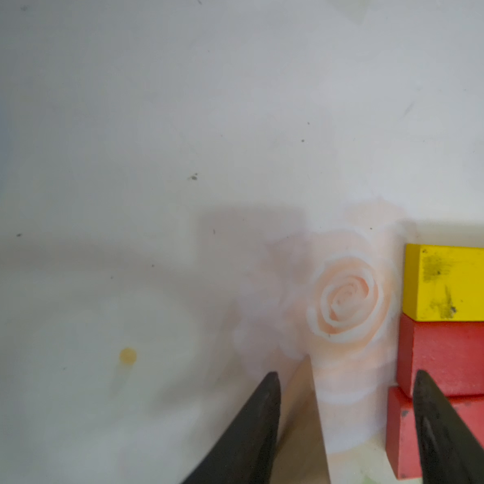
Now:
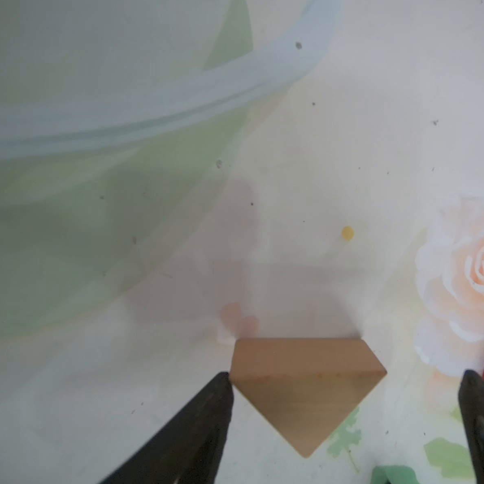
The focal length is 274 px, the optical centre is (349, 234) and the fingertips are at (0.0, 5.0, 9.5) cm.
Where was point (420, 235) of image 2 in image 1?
[230, 313]
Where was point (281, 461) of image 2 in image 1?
out of view
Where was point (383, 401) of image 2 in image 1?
out of view
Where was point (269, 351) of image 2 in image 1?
out of view
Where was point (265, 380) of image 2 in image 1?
out of view
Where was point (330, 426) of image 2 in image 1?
out of view
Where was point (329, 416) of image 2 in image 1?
out of view
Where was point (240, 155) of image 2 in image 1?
out of view
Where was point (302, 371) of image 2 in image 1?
out of view
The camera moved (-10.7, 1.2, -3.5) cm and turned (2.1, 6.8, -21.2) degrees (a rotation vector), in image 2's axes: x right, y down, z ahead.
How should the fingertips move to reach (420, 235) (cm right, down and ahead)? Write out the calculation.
In image 1: (230, 313)
Lens distortion: small
With the camera's turn undone = (230, 313) rotated by (-2.1, -6.8, 21.2) degrees = (164, 271)
Parallax in x = 164 - 420 = -256 px
Pixels from centre = 164 - 349 = -185 px
Depth = (focal length * move right - pixels from centre * move ahead) / parallax = (274 * (-10.7) - (-185) * (-3.5)) / (-256) = (-2931.8 - 647.5) / (-256) = -3579.3 / (-256) = 14.0 cm
Right of the camera = (x - centre x) * depth / focal length = (420 - 349) * 14.0 / 274 = 3.6 cm
Down from the camera = (y - centre y) * depth / focal length = (235 - 234) * 14.0 / 274 = 0.1 cm
From the fingertips = (right, down, depth) - fingertips = (3.6, 0.1, 14.0) - (0.0, 5.0, 9.5) = (3.6, -4.9, 4.5) cm
Between the fingers? no
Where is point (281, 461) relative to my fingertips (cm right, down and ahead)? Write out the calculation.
In image 1: out of view, so can't triangulate
Estimated depth ≈ 12.5 cm
Right of the camera ≈ -3.1 cm
Down from the camera ≈ 9.7 cm
From the fingertips = (right, down, depth) - fingertips = (-3.1, 9.7, 12.5) - (0.0, 5.0, 9.5) = (-3.1, 4.7, 3.0) cm
Between the fingers? no
